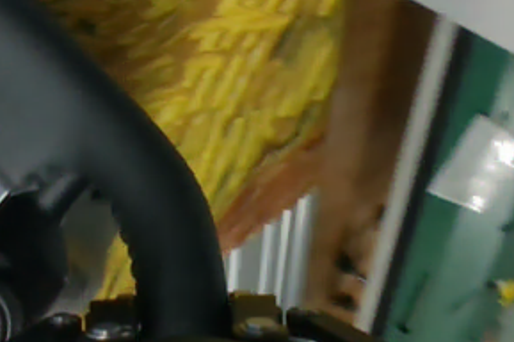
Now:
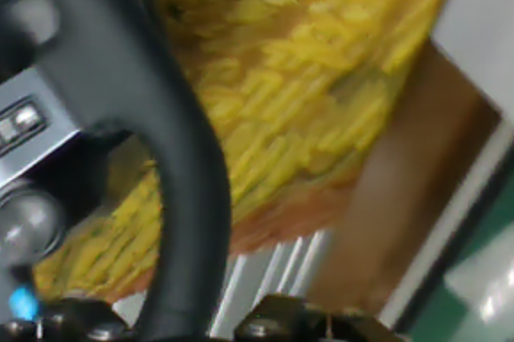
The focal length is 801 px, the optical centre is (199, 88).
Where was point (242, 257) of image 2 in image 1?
[235, 250]
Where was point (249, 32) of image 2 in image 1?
[174, 23]
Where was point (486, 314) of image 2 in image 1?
[476, 206]
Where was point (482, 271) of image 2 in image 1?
[461, 171]
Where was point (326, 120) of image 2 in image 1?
[278, 85]
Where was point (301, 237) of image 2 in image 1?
[287, 210]
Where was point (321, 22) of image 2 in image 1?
out of view
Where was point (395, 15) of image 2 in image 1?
out of view
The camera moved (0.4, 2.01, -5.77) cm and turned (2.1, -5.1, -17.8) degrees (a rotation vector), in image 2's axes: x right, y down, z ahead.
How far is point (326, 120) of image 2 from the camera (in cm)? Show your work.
In image 1: (278, 85)
Lens distortion: small
Without the rotation = (278, 85) rotated by (-2.1, 5.1, 17.8) degrees = (342, 150)
Parallax in y = 150 - 120 = 30 px
Pixels from centre = 150 - 88 = 62 px
Depth = (focal length * move down - pixels from centre * move ahead) / parallax = (801 * 2.01 - 62 * (-5.77)) / 30 = (1610.01 - (-357.74)) / 30 = 1967.75 / 30 = 65.6 cm
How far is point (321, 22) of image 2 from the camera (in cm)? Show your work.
In image 1: out of view, so can't triangulate
Depth by eye: about 59.0 cm
